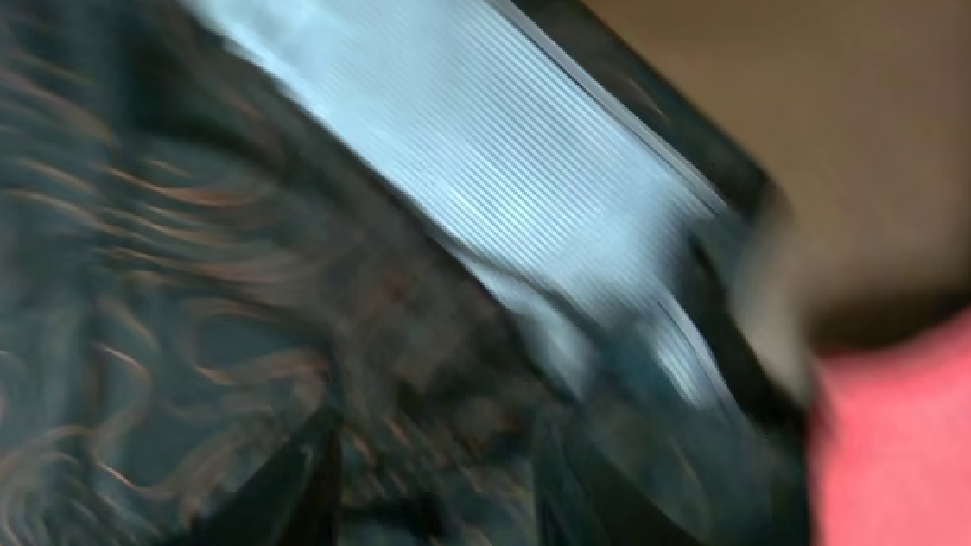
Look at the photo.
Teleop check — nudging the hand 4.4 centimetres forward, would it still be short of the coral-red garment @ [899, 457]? Yes.
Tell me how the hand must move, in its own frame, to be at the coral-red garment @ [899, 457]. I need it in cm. 14.5 centimetres to the right / 6.0 centimetres down / 5.9 centimetres forward.
